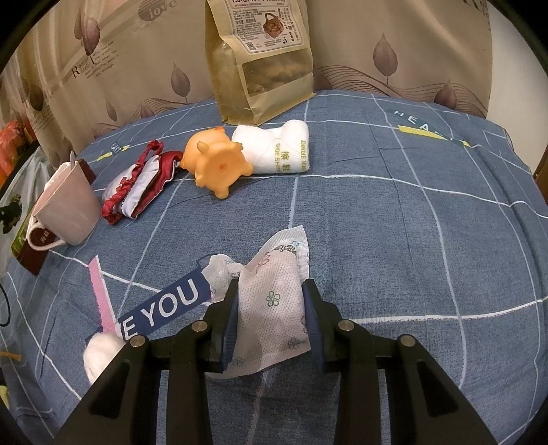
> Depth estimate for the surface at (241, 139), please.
18.5 cm
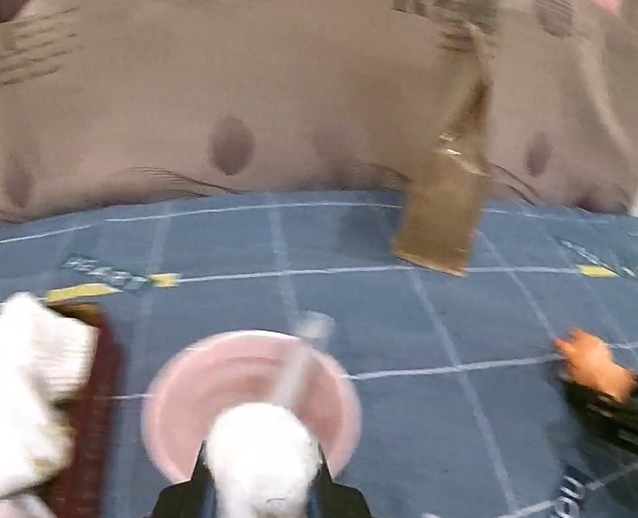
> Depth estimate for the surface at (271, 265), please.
37.6 cm
